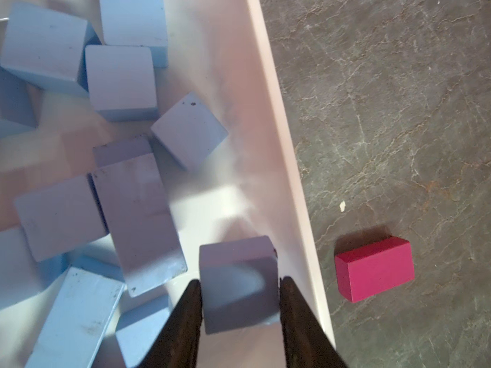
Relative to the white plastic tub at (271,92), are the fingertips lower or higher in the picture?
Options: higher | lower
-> lower
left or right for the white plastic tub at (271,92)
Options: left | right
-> right
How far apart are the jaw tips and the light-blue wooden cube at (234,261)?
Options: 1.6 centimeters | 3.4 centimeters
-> 1.6 centimeters
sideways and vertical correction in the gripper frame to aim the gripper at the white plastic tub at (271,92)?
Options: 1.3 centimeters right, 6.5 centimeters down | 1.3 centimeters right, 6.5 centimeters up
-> 1.3 centimeters right, 6.5 centimeters up
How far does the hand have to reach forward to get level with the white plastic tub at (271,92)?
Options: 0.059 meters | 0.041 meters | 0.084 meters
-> 0.041 meters
